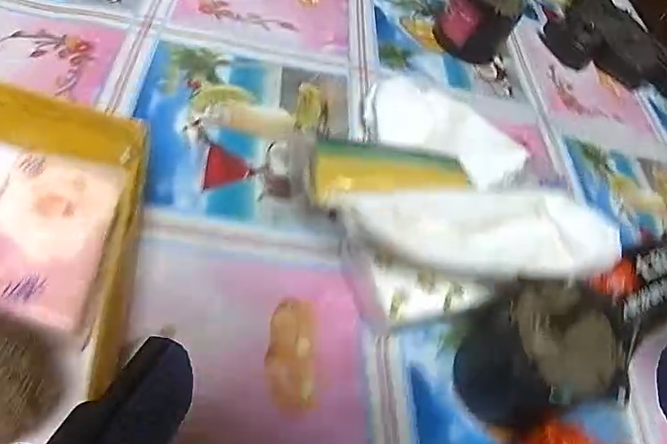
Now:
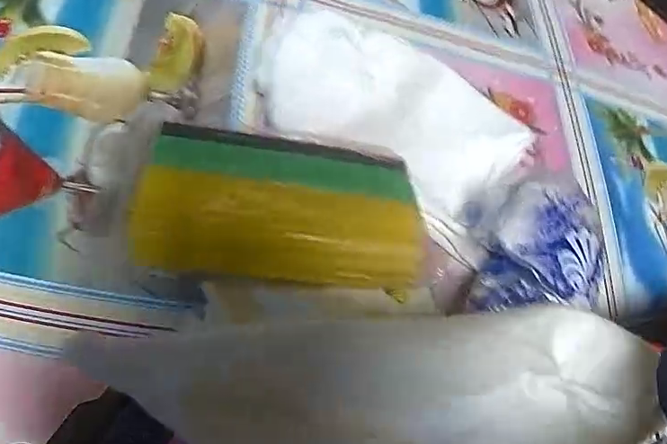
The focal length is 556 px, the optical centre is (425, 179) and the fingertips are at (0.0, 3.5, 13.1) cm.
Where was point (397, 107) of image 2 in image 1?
[450, 132]
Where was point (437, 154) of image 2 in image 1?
[474, 160]
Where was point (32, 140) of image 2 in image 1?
[230, 147]
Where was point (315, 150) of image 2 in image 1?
[411, 153]
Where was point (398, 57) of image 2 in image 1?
[446, 105]
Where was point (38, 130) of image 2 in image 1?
[232, 142]
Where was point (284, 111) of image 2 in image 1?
[386, 134]
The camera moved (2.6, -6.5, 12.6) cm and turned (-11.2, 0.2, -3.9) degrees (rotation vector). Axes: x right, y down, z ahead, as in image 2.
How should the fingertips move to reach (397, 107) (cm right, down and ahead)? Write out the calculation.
Match in image 1: (450, 132)
Lens distortion: small
Corrected for the turn = (450, 132) rotated by (11.2, -0.2, 3.9) degrees = (456, 21)
Disparity in y = 21 - 107 = -86 px
Pixels from centre = 21 - 179 = -158 px
Depth = (focal length · move down - pixels from centre · move ahead) / disparity = (556 · (-6.5) - (-158) · 12.6) / (-86) = (-3614 - (-1990.8)) / (-86) = -1623.2 / (-86) = 18.9 cm
Right of the camera = (x - centre x) · depth / focal length = (397 - 425) · 18.9 / 556 = -1.0 cm
Down from the camera = (y - centre y) · depth / focal length = (107 - 179) · 18.9 / 556 = -2.4 cm
From the fingertips = (right, down, depth) - fingertips = (-1.0, -2.4, 18.9) - (0.0, 3.5, 13.1) = (-1.0, -5.9, 5.8) cm
If I closed now, would that point be between the fingertips? no
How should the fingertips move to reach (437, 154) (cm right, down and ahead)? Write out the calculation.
Match in image 1: (474, 160)
Lens distortion: small
Corrected for the turn = (474, 160) rotated by (11.2, -0.2, 3.9) degrees = (478, 53)
Disparity in y = 53 - 154 = -101 px
Pixels from centre = 53 - 179 = -126 px
Depth = (focal length · move down - pixels from centre · move ahead) / disparity = (556 · (-6.5) - (-126) · 12.6) / (-101) = (-3614 - (-1587.6)) / (-101) = -2026.4 / (-101) = 20.1 cm
Right of the camera = (x - centre x) · depth / focal length = (437 - 425) · 20.1 / 556 = 0.4 cm
Down from the camera = (y - centre y) · depth / focal length = (154 - 179) · 20.1 / 556 = -0.9 cm
From the fingertips = (right, down, depth) - fingertips = (0.4, -0.9, 20.1) - (0.0, 3.5, 13.1) = (0.4, -4.4, 7.0) cm
If I closed now, would that point be between the fingertips? no
